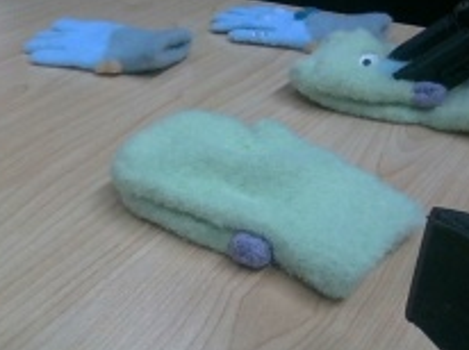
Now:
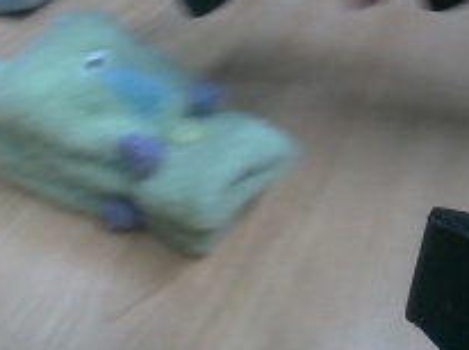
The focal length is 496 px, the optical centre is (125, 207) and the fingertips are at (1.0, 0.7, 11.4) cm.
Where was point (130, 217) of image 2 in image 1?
[260, 255]
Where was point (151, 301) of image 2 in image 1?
[286, 339]
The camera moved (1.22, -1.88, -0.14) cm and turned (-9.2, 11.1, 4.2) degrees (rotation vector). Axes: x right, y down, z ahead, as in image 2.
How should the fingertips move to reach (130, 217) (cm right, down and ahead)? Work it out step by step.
Match in image 1: (260, 255)
Lens distortion: small
Without the rotation = (260, 255) rotated by (9.2, -11.1, -4.2) degrees = (161, 169)
Disparity in y = 169 − 217 = -48 px
Pixels from centre = 169 − 207 = -38 px
Depth = (focal length × move down − pixels from centre × move ahead) / disparity = (496 × (-1.88) − (-38) × (-0.14)) / (-48) = (-932.48 − 5.32) / (-48) = -937.8 / (-48) = 19.5 cm
Right of the camera = (x − centre x) × depth / focal length = (130 − 125) × 19.5 / 496 = 0.2 cm
Down from the camera = (y − centre y) × depth / focal length = (217 − 207) × 19.5 / 496 = 0.4 cm
From the fingertips = (right, down, depth) − fingertips = (0.2, 0.4, 19.5) − (1.0, 0.7, 11.4) = (-0.8, -0.3, 8.1) cm
Is that point where the fingertips would close? no
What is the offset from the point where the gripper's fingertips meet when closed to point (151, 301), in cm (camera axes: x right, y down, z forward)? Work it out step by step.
Match in image 1: (286, 339)
Lens distortion: small
Without the rotation = (286, 339) rotated by (9.2, -11.1, -4.2) degrees = (188, 245)
Disparity in y = 245 − 301 = -56 px
Pixels from centre = 245 − 207 = 38 px
Depth = (focal length × move down − pixels from centre × move ahead) / disparity = (496 × (-1.88) − 38 × (-0.14)) / (-56) = (-932.48 − (-5.32)) / (-56) = -927.16 / (-56) = 16.6 cm
Right of the camera = (x − centre x) × depth / focal length = (151 − 125) × 16.6 / 496 = 0.9 cm
Down from the camera = (y − centre y) × depth / focal length = (301 − 207) × 16.6 / 496 = 3.1 cm
From the fingertips = (right, down, depth) − fingertips = (0.9, 3.1, 16.6) − (1.0, 0.7, 11.4) = (-0.1, 2.4, 5.2) cm
Is that point where the fingertips would close? no
